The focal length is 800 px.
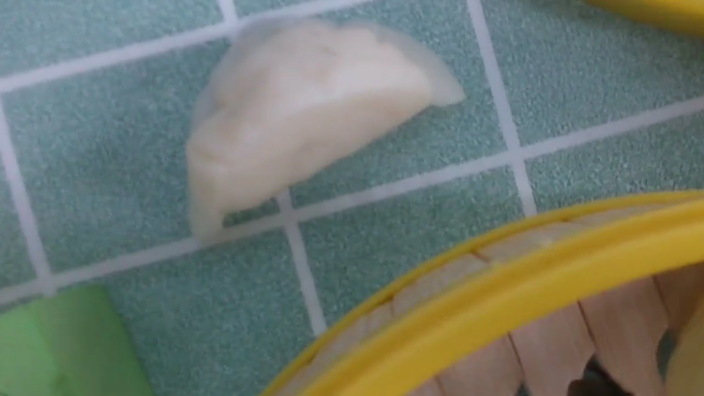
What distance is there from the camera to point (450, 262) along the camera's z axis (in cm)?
15.7

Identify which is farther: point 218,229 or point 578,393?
point 218,229

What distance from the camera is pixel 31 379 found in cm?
13.3

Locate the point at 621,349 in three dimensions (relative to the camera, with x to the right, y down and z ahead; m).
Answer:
(0.048, 0.027, 0.140)

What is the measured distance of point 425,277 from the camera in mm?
158

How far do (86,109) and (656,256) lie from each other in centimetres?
11.6

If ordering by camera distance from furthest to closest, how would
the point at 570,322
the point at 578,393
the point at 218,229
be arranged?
the point at 218,229 > the point at 570,322 > the point at 578,393

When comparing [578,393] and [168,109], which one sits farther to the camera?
[168,109]

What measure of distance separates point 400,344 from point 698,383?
54 mm

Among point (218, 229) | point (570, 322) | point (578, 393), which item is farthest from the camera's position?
point (218, 229)

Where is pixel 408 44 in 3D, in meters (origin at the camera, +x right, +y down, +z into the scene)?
(0.011, -0.030, 0.162)

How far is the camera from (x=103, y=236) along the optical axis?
168 millimetres

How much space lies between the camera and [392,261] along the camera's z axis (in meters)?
0.166

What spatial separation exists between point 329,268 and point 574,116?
60 mm

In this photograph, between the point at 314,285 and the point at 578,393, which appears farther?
the point at 314,285

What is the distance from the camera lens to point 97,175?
0.169 m

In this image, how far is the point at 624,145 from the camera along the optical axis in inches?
6.51

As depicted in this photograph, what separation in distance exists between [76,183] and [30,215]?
0.037 feet

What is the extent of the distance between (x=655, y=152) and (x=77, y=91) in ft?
0.392

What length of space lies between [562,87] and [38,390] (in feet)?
0.371

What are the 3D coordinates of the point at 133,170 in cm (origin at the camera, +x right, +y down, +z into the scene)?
(-4.4, -0.5, 16.9)

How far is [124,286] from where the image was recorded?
0.550ft

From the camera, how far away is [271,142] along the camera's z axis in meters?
0.145
